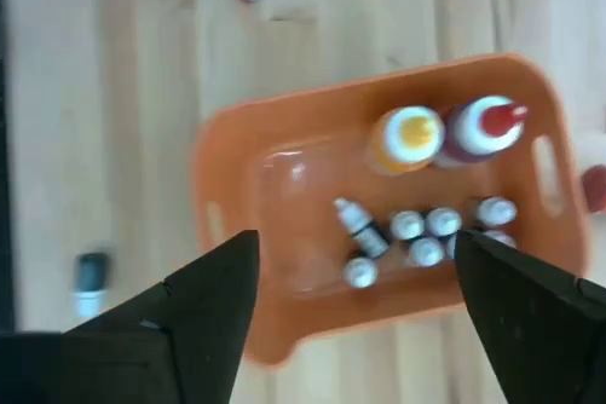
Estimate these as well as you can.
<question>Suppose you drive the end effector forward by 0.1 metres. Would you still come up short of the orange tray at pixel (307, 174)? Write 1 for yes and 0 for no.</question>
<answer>1</answer>
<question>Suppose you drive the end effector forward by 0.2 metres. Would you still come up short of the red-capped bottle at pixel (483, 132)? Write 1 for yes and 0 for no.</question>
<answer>0</answer>
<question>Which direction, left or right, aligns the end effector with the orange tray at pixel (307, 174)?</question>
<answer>Confirmed: left.</answer>
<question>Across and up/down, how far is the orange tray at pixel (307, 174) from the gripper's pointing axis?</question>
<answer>Move the gripper 0.027 metres left and 0.038 metres down.</answer>
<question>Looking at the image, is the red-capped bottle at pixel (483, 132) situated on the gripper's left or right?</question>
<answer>Pretty sure it's right.</answer>
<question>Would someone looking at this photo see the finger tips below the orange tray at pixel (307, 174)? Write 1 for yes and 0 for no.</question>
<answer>1.</answer>
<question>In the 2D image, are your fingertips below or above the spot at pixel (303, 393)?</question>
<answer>The fingertips appear above the spot at pixel (303, 393) in the 2D image.</answer>
